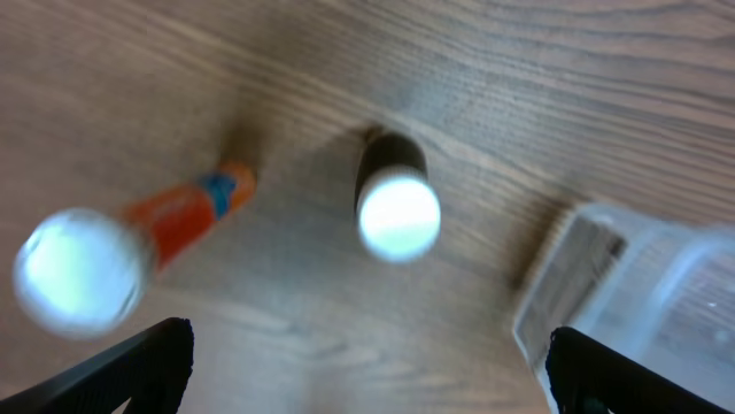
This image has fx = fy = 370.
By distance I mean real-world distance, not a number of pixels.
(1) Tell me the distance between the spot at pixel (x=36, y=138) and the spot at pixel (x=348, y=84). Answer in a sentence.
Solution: Measured in 3D, the distance from the spot at pixel (x=36, y=138) to the spot at pixel (x=348, y=84) is 196 mm.
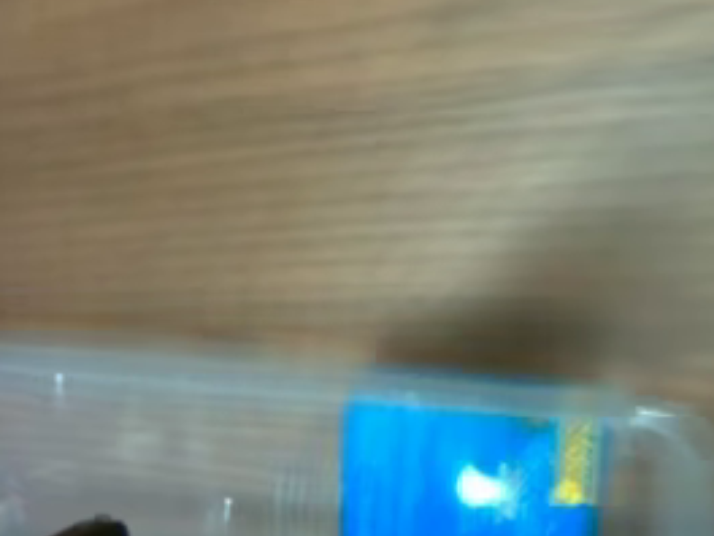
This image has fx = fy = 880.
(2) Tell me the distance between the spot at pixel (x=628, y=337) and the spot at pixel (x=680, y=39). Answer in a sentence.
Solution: Measured in 3D, the distance from the spot at pixel (x=628, y=337) to the spot at pixel (x=680, y=39) is 104 mm.
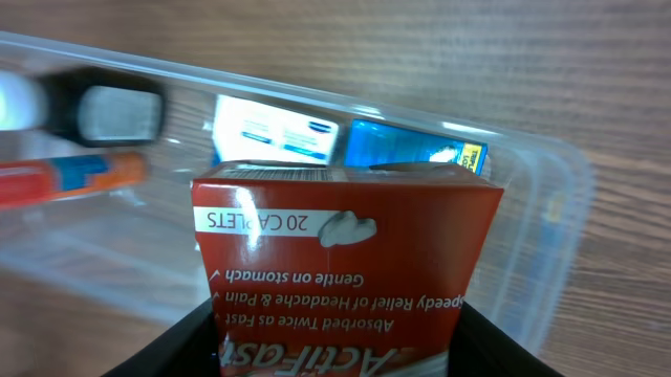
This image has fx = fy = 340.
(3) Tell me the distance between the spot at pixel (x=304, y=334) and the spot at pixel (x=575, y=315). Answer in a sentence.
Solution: Measured in 3D, the distance from the spot at pixel (x=304, y=334) to the spot at pixel (x=575, y=315) is 243 mm.
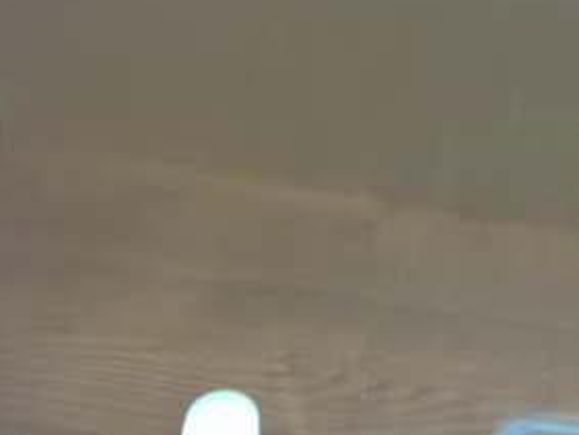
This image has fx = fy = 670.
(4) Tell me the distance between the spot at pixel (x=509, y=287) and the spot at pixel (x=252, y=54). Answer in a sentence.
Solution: Measured in 3D, the distance from the spot at pixel (x=509, y=287) to the spot at pixel (x=252, y=54) is 306 mm.
